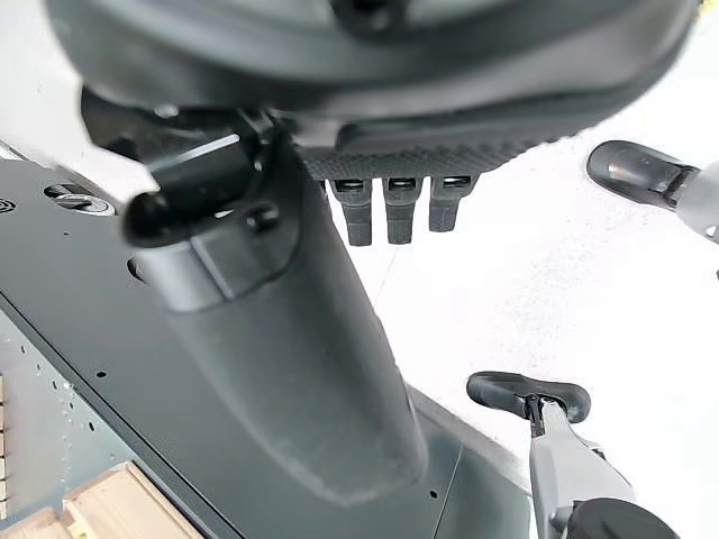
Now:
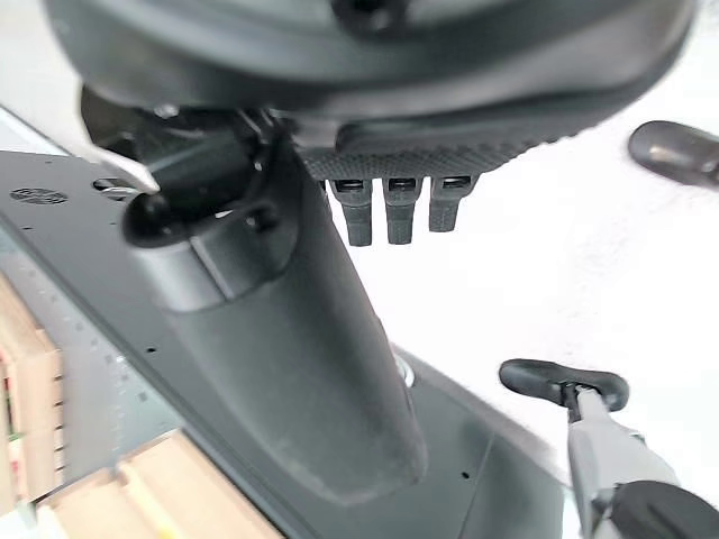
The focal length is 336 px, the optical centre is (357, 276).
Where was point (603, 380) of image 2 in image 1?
[566, 391]
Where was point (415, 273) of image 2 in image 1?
[384, 286]
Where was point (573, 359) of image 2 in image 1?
[538, 371]
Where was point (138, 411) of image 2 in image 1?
[86, 441]
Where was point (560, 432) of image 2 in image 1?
[524, 445]
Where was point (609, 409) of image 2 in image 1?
[571, 421]
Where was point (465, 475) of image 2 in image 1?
[433, 494]
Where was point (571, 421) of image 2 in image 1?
[534, 436]
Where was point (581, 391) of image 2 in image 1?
[545, 404]
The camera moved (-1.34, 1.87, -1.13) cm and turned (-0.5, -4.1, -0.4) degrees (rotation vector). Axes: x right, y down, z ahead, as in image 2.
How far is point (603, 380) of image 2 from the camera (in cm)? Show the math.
Match in image 1: (566, 391)
Lens distortion: small
Without the rotation = (566, 391) rotated by (0.5, 4.1, 0.4) degrees = (599, 395)
Disparity in y = 395 - 380 = 15 px
Pixels from centre = 395 - 276 = 119 px
Depth = (focal length * move down - pixels from centre * move ahead) / disparity = (336 * 1.87 - 119 * (-1.13)) / 15 = (628.32 - (-134.47)) / 15 = 762.79 / 15 = 50.9 cm
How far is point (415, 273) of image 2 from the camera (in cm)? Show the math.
Match in image 1: (384, 286)
Lens distortion: small
Without the rotation = (384, 286) rotated by (0.5, 4.1, 0.4) degrees = (408, 283)
Disparity in y = 283 - 273 = 10 px
Pixels from centre = 283 - 276 = 7 px
Depth = (focal length * move down - pixels from centre * move ahead) / disparity = (336 * 1.87 - 7 * (-1.13)) / 10 = (628.32 - (-7.91)) / 10 = 636.23 / 10 = 63.6 cm
